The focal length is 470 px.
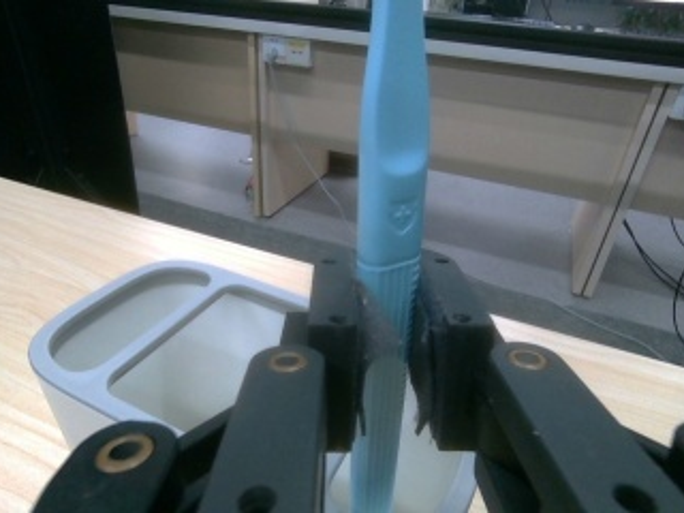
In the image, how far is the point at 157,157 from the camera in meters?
2.318

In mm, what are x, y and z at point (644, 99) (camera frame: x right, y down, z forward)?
(758, -394, 1160)

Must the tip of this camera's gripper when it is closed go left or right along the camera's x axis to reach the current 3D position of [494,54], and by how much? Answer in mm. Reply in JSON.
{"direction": "right", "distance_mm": 301}

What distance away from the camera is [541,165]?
133.7 centimetres

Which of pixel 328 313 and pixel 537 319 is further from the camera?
pixel 537 319

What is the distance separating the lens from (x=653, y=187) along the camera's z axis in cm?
124.2

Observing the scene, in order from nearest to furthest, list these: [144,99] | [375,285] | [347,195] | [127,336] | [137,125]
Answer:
[375,285]
[127,336]
[144,99]
[347,195]
[137,125]

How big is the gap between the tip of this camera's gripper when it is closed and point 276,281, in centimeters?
28.4

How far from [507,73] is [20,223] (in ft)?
3.928

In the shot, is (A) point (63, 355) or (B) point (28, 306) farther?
(B) point (28, 306)

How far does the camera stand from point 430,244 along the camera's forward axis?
5.746ft

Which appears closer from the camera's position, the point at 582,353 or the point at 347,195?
the point at 582,353

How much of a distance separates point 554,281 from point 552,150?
485 mm

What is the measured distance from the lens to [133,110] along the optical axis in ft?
5.980

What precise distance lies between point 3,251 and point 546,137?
1284 millimetres

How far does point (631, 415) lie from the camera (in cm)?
28.5

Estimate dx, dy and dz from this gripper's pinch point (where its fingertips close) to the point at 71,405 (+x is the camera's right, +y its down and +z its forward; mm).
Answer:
(-91, 39, 29)

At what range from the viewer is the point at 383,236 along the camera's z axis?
0.272ft

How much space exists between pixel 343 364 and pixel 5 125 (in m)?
1.511

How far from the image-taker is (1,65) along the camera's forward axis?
3.857 ft

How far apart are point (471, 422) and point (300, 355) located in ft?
0.103

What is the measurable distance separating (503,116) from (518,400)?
54.49 inches

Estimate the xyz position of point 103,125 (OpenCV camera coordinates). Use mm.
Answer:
(-647, -357, 1251)

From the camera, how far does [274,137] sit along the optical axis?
163.9cm

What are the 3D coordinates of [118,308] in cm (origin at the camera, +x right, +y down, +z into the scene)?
(-8.8, 2.1, 18.3)

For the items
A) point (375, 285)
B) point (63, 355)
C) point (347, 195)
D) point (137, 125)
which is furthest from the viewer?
point (137, 125)

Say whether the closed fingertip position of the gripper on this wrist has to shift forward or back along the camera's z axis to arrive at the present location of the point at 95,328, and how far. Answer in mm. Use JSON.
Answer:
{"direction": "forward", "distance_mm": 61}
